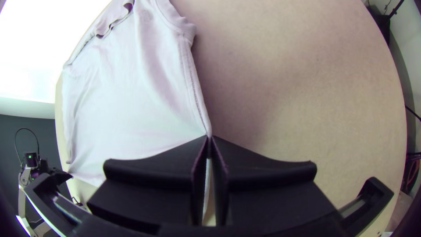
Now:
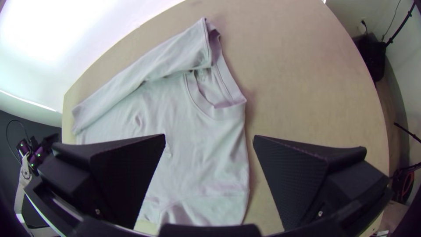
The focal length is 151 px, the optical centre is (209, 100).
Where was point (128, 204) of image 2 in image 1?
on the gripper
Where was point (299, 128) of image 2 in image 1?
[267, 81]
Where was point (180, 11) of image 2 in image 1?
out of view
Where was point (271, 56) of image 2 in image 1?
out of view
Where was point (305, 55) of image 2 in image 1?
out of view
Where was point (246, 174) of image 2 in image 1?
hidden
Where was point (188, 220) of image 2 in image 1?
hidden
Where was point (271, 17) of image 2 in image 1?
out of view
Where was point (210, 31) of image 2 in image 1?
out of view
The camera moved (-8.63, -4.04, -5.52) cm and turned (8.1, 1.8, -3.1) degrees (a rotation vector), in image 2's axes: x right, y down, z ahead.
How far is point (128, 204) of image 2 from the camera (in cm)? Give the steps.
In image 1: it moves with the camera, so can't triangulate
Estimated depth ≈ 5.9 cm
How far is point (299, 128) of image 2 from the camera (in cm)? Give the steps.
In image 1: (267, 81)
Lens distortion: too large to triangulate
Estimated depth ≈ 20.4 cm
